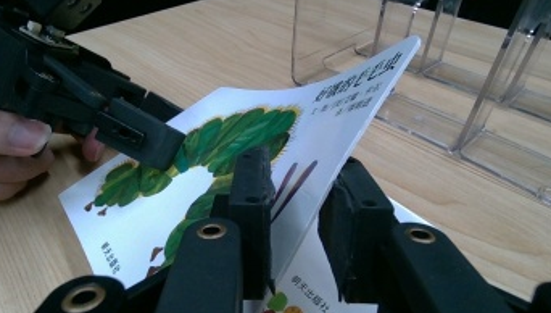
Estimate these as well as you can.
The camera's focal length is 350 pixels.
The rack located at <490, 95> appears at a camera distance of 9.1 in.
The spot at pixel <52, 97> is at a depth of 6.5 in.
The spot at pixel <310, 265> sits 7.2 in from the camera.
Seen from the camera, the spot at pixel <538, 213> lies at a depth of 8.5 in.
